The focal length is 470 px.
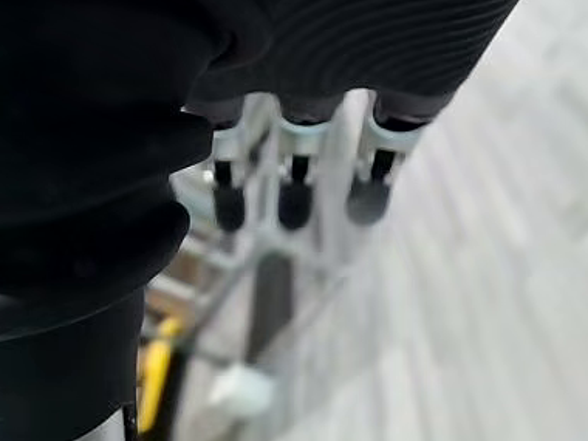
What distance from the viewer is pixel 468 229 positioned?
40.62 inches

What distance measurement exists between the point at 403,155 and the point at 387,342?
968 mm

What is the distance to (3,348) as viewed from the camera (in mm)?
56

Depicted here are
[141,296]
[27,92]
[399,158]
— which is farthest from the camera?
[399,158]

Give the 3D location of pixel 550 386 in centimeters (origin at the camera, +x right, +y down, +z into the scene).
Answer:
(37.7, 24.8, 72.2)

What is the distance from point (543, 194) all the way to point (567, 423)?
41.1cm

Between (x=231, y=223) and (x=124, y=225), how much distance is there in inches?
3.82

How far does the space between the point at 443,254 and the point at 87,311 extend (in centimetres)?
106.1

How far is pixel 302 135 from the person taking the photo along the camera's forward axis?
137 millimetres

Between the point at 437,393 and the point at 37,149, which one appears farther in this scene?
the point at 437,393

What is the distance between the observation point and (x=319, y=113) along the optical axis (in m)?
0.124

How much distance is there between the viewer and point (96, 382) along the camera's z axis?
6.7 cm

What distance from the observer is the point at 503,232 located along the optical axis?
94.8 centimetres

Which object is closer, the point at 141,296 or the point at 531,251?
the point at 141,296

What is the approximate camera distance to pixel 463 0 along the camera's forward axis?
0.074 metres

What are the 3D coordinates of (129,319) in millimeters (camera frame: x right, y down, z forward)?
(-25, 15, 69)

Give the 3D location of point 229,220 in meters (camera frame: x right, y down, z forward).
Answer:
(-0.021, 0.000, 0.156)

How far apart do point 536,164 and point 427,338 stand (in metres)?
0.386

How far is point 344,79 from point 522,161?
3.307 ft

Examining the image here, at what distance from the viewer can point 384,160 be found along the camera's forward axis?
16.2cm

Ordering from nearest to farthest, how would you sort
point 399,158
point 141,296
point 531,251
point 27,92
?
point 27,92 → point 141,296 → point 399,158 → point 531,251

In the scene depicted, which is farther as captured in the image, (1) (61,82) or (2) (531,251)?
(2) (531,251)

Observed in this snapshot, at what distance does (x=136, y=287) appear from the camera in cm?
6.5
